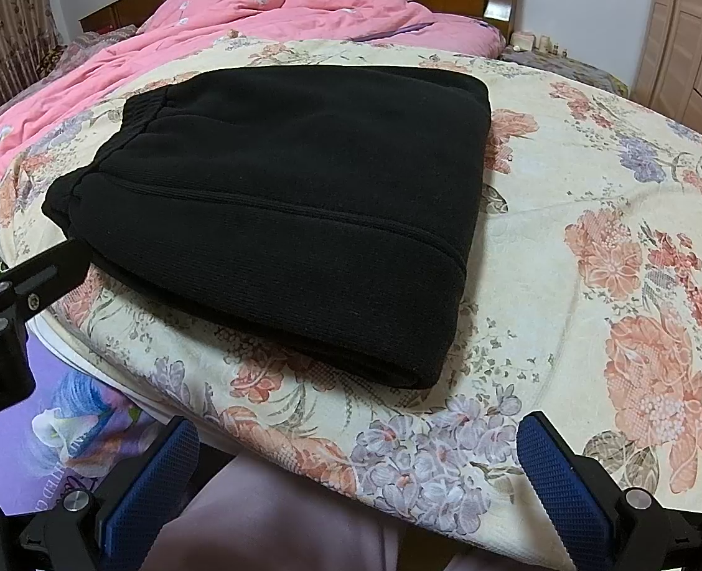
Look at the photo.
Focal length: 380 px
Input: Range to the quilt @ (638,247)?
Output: That's 22.1 centimeters.
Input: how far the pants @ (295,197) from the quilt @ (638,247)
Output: Close to 23.7 centimeters.
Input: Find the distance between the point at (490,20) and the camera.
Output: I'd estimate 128.8 centimeters.
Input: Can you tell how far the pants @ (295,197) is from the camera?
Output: Roughly 17.5 centimeters from the viewpoint.
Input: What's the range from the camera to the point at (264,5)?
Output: I'd estimate 120.4 centimeters.
